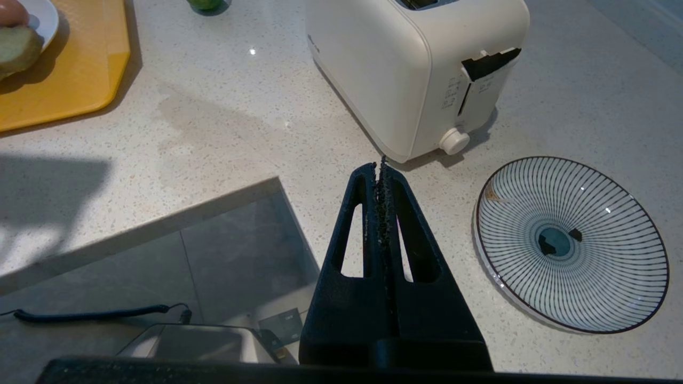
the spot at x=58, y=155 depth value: 39.3 cm
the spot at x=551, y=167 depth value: 38.6 cm
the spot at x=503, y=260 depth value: 35.2 cm
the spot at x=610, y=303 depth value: 33.0 cm
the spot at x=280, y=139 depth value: 41.8 cm
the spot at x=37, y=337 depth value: 100.1 cm
